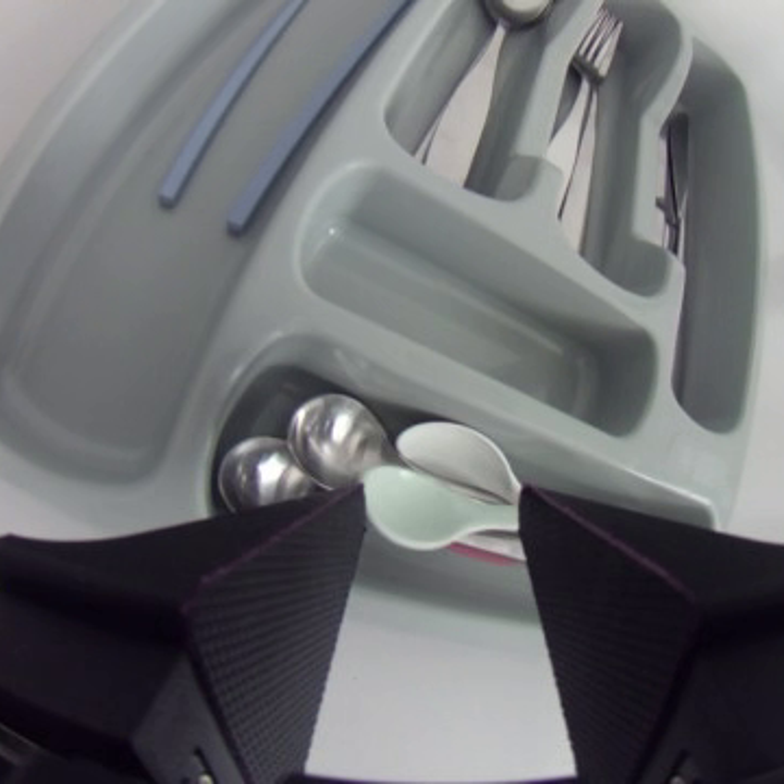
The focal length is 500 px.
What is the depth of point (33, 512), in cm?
10.6
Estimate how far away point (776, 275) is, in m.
0.32
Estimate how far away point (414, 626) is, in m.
0.15
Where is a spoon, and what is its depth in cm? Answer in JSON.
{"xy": [421, 515], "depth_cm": 14.5}
